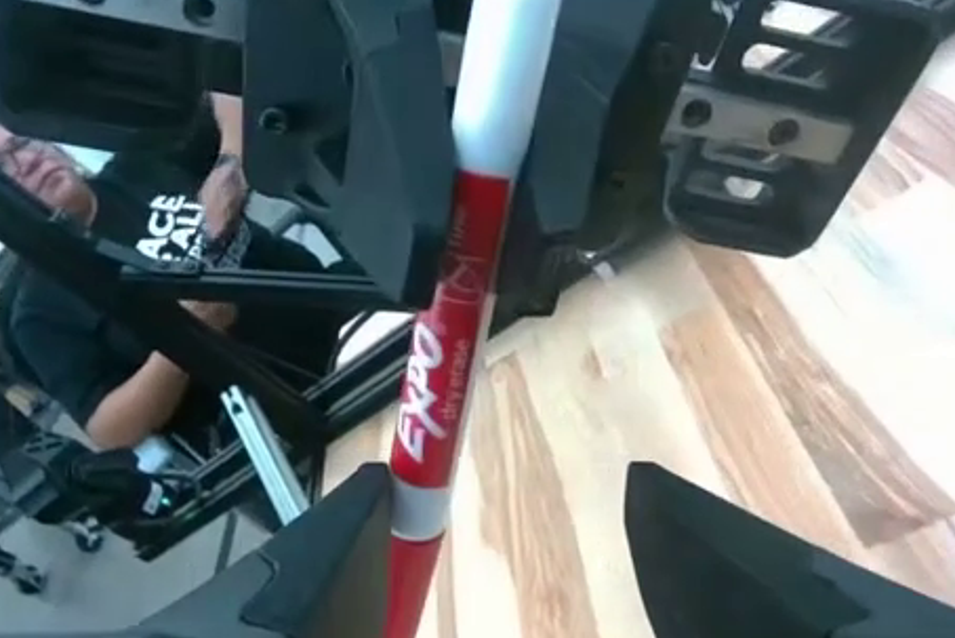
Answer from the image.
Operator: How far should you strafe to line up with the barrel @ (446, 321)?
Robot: Left 1.0cm
